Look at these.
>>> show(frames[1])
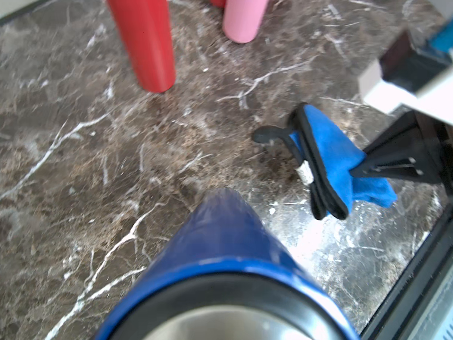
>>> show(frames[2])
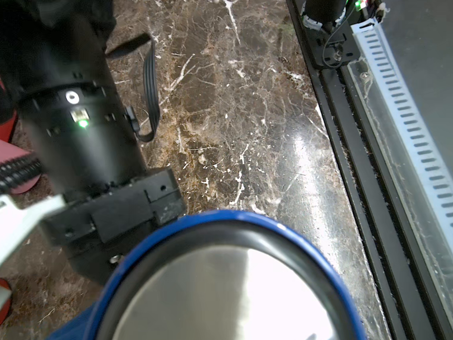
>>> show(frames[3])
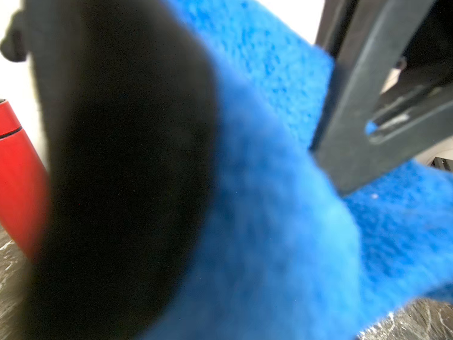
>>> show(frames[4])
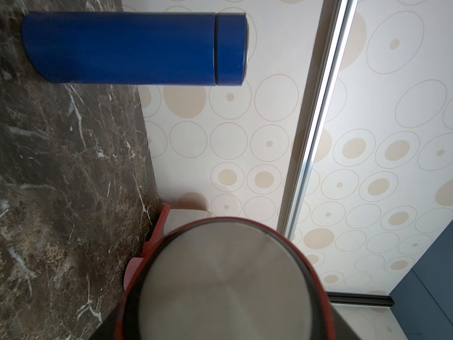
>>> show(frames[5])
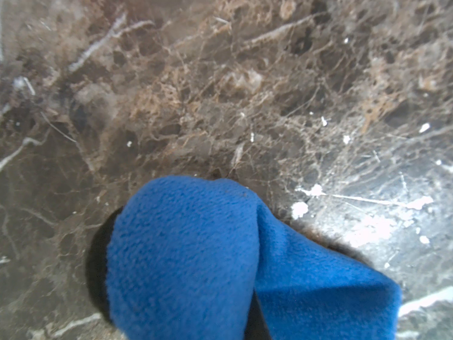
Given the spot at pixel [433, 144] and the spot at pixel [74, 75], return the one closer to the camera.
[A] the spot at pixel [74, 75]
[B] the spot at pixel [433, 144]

B

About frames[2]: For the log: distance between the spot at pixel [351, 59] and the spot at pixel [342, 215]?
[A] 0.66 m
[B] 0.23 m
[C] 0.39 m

B

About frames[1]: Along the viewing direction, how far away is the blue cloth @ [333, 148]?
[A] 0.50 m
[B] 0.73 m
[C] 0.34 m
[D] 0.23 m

D

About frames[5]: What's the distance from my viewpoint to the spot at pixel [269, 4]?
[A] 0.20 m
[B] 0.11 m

B

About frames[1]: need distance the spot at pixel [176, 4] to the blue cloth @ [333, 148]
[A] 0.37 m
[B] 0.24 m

A

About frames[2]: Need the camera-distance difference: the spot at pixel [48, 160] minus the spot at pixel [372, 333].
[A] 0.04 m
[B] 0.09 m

A

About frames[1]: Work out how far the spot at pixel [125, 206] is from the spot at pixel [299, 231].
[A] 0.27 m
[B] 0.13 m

A

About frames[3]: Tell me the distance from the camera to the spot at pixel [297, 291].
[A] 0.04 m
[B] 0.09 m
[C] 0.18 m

A

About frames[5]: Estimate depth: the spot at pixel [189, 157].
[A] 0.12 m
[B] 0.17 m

A

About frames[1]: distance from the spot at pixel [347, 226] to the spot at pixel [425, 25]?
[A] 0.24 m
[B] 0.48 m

B

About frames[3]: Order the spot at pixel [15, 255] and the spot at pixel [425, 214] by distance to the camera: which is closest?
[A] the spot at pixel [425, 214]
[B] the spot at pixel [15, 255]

A

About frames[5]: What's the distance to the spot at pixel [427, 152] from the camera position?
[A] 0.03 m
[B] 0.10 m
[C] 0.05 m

B

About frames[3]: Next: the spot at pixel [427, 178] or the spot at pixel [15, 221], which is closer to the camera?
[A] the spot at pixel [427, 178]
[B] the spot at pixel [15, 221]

A

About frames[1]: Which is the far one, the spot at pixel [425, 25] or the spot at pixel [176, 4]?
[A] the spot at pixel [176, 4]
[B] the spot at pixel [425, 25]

B

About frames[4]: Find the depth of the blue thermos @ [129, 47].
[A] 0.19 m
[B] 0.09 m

A

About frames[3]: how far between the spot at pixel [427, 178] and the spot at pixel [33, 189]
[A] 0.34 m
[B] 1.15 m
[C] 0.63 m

A

